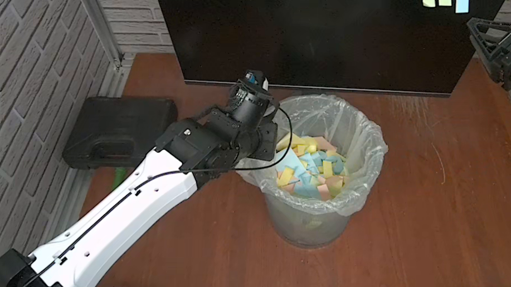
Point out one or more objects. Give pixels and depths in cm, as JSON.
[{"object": "clear plastic bin liner", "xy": [326, 160], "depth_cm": 90.1}, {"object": "pile of discarded sticky notes", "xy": [310, 166], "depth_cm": 85.5}, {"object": "grey waste bin", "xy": [310, 227], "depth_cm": 77.1}, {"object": "black plastic tool case", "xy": [103, 137], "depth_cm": 96.0}]
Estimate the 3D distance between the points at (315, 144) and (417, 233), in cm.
30.3
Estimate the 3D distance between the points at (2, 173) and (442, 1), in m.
0.857
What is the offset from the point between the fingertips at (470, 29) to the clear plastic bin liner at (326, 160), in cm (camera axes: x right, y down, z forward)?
-20.6, 25.1, 25.4
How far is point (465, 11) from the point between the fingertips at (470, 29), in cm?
3.4
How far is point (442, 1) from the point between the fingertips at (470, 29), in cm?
6.3
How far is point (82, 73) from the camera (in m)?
1.078
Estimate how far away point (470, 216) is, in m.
0.923
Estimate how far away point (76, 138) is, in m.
0.973
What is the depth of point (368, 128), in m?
0.749
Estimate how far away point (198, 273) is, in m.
0.843
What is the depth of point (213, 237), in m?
0.883
